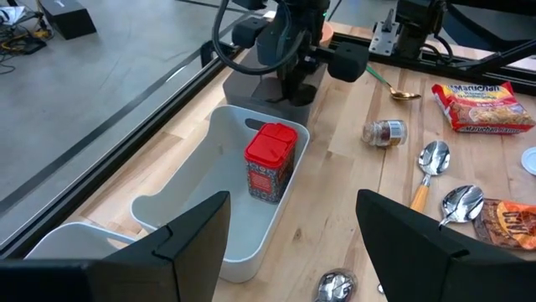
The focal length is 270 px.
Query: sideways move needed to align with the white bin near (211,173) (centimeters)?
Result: 9.7 cm left
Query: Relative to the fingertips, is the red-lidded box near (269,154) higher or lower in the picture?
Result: higher
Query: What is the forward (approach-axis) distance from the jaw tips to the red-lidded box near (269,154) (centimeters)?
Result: 19.3 cm
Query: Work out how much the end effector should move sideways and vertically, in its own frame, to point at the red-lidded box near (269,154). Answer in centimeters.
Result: 1.2 cm left, 5.1 cm down
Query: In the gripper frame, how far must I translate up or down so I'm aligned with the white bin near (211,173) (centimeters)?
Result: 10.6 cm down
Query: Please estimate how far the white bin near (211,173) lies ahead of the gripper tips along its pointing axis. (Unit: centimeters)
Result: 26.4 cm
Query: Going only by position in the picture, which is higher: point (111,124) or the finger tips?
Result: point (111,124)
